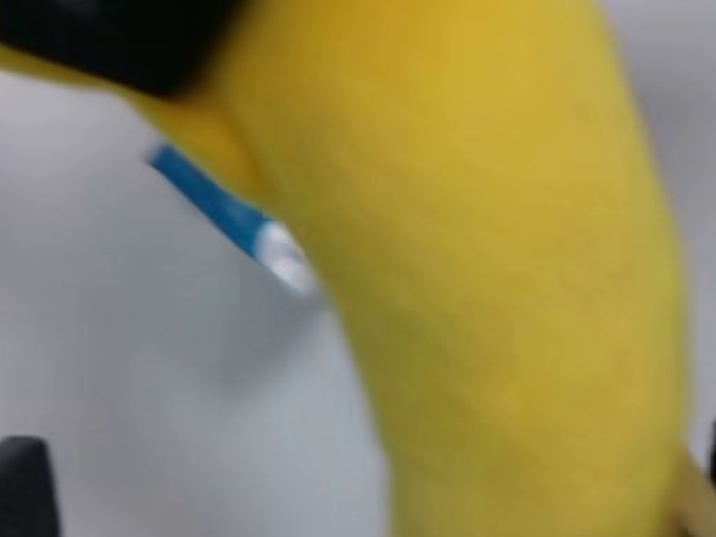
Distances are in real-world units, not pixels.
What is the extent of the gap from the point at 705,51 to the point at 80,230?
0.27 meters

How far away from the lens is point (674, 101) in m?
0.35

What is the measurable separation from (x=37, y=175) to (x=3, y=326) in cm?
6.5

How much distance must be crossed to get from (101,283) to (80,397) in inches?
1.92

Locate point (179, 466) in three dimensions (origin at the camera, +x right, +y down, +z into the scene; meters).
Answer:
(-0.074, 0.083, 0.355)

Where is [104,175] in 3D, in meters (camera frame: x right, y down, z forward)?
(-0.106, -0.039, 0.358)

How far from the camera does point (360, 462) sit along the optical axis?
1.148 feet

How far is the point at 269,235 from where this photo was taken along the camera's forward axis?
0.28 meters

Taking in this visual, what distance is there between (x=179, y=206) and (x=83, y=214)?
4.1 cm

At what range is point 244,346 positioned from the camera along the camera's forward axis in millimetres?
354

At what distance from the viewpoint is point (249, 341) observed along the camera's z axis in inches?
13.94

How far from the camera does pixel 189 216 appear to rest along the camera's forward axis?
0.36 metres

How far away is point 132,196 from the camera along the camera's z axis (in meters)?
0.36

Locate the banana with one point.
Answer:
[492, 302]

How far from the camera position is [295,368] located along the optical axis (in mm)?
352
